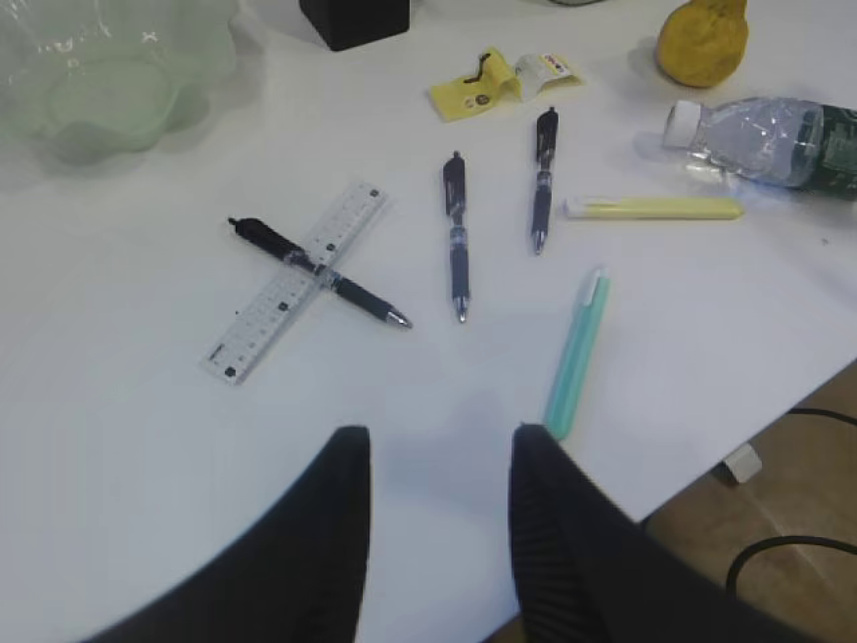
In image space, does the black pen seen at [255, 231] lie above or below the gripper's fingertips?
Above

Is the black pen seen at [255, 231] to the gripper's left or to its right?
Left

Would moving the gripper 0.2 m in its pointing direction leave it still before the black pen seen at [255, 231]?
Yes

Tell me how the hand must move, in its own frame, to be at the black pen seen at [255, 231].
Left 0.120 m, down 0.042 m, forward 0.323 m

